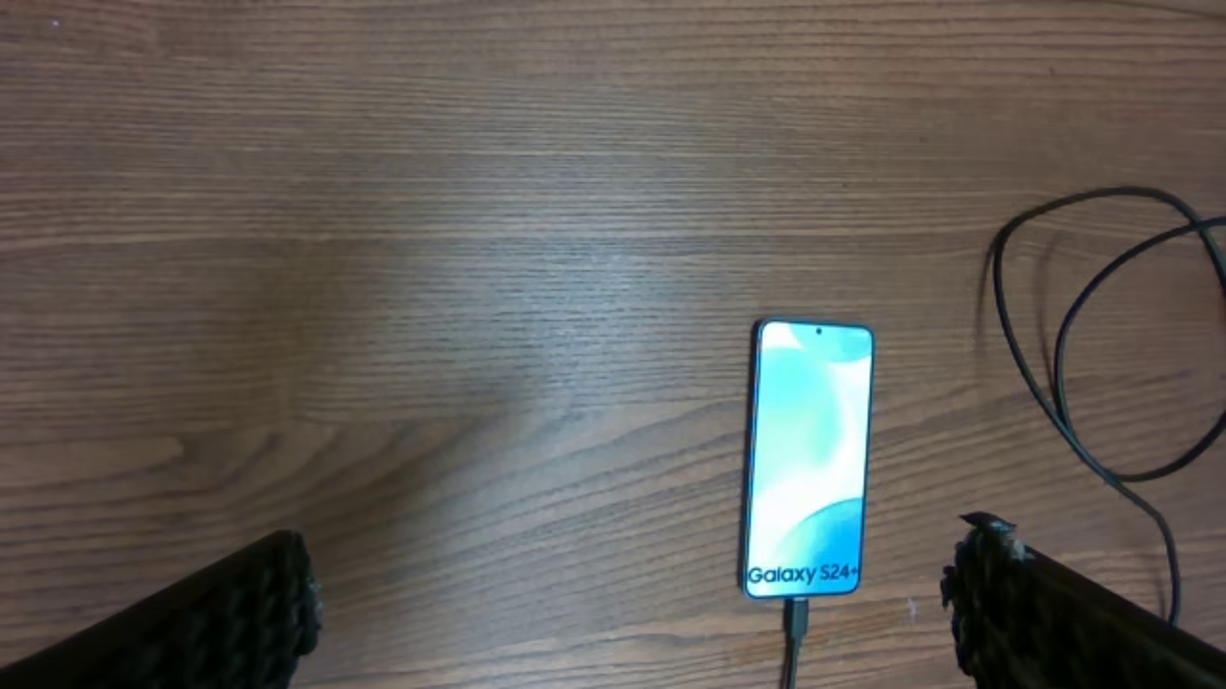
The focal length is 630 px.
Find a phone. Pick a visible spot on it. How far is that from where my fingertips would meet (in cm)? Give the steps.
Where the fingertips would meet: pixel (608, 566), depth ≈ 9.5 cm
Phone: pixel (811, 402), depth ≈ 35.4 cm
Forward = object depth − fingertip depth = 35.4 − 9.5 = 25.9 cm
Right of the fingertips ≈ 11.3 cm
Down from the fingertips ≈ -0.1 cm
Straight-line distance = √(forward² + right² + down²) = √(25.9² + 11.3² + (-0.1)²) = 28.3 cm
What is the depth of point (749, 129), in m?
0.352
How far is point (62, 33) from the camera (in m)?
0.267
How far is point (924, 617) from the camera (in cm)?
38.8
